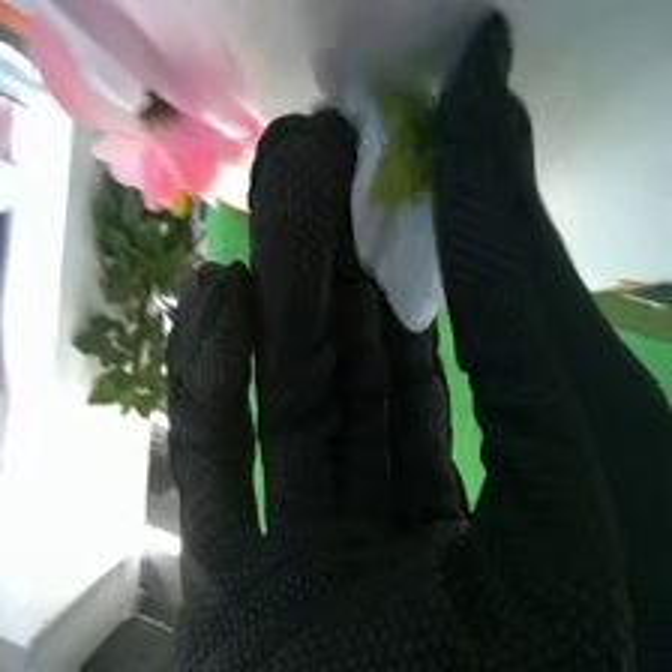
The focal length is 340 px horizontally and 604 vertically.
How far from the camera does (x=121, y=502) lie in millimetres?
3227

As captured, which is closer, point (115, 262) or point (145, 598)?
point (115, 262)

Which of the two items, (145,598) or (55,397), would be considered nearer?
(55,397)

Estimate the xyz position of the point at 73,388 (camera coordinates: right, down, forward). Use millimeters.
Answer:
(-2072, 241, 2620)

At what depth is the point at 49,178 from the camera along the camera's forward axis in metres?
2.347

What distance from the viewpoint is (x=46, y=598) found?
8.651 ft

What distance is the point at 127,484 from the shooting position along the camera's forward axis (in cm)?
327.1

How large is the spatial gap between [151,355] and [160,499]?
4.507 ft

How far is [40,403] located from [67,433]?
0.247 metres

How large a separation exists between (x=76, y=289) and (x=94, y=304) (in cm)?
15.8

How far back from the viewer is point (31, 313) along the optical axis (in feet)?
7.851

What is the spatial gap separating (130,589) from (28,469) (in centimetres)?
137.6

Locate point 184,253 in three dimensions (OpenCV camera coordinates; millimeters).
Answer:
(-1291, -376, 2819)

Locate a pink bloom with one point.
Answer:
(166,151)

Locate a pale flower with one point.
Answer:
(406, 247)

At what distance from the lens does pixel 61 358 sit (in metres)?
2.508

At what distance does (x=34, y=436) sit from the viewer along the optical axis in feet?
8.050

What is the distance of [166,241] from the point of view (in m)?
2.671
